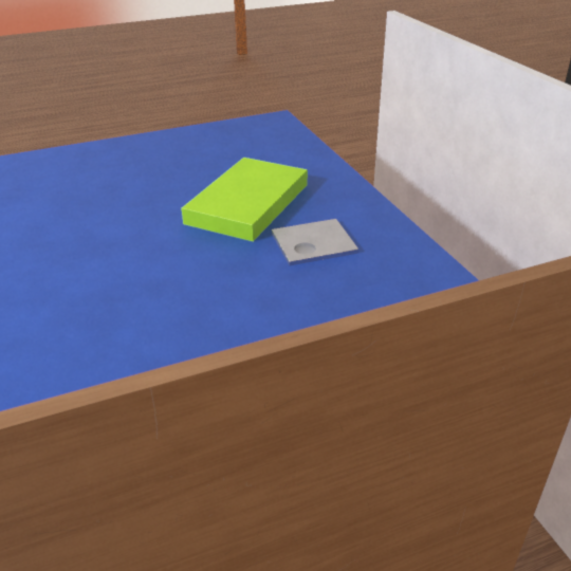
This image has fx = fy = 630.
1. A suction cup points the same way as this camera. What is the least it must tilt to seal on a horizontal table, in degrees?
54 degrees
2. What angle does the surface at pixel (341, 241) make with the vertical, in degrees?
90 degrees
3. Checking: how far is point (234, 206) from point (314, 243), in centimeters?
16 cm
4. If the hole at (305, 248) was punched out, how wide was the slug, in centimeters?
4 cm
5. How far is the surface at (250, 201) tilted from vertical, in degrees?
90 degrees
